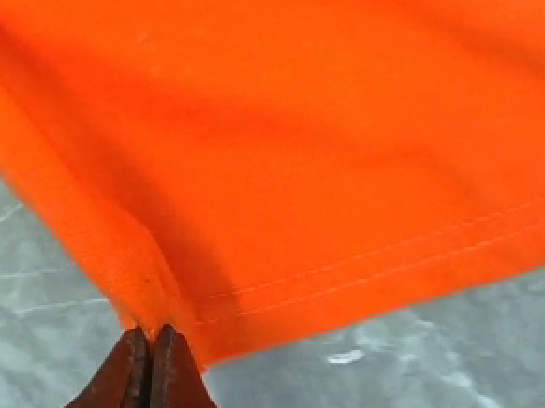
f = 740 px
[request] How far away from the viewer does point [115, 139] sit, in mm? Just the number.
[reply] 169
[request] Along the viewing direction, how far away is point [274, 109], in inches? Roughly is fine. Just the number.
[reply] 7
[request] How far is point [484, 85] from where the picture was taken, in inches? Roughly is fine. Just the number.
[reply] 7
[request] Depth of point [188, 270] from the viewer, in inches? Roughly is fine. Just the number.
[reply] 7
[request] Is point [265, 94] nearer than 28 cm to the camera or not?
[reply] yes
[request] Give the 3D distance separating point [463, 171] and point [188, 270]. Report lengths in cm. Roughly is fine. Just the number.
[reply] 7
